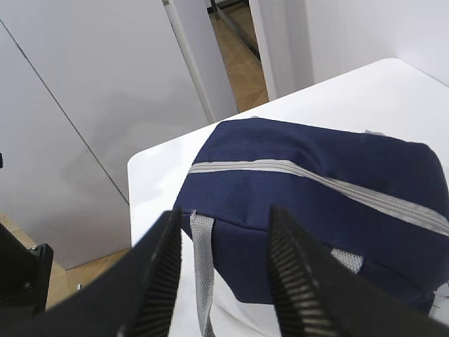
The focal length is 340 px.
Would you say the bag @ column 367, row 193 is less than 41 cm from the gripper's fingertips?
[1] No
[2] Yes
2
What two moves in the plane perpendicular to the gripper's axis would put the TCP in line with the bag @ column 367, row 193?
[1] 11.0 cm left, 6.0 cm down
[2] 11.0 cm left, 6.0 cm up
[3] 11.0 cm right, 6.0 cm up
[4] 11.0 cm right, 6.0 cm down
4
